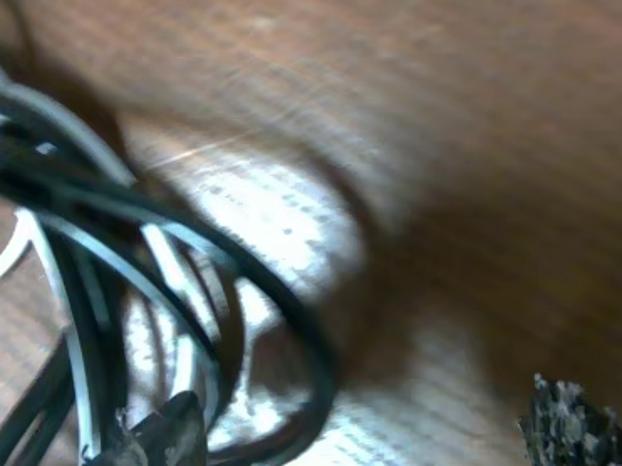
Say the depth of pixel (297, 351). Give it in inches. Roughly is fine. 4 in
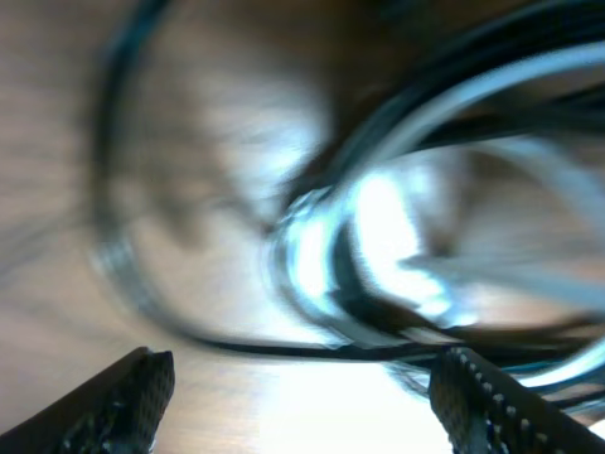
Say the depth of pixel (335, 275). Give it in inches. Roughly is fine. 4 in
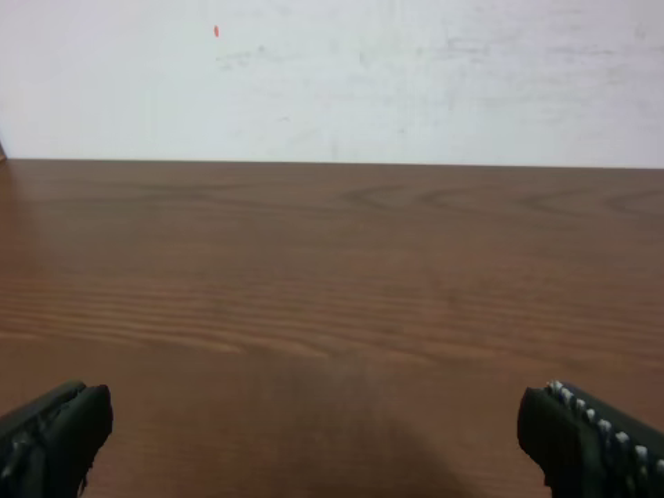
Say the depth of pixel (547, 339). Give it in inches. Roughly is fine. 13 in
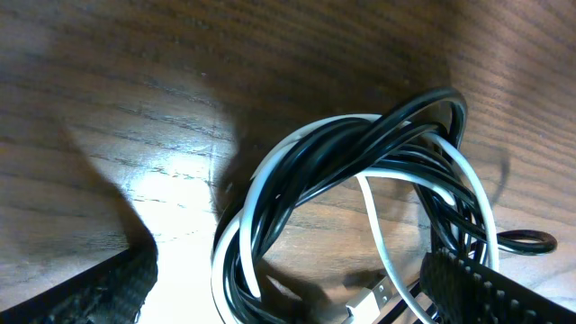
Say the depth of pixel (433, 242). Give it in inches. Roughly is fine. 5 in
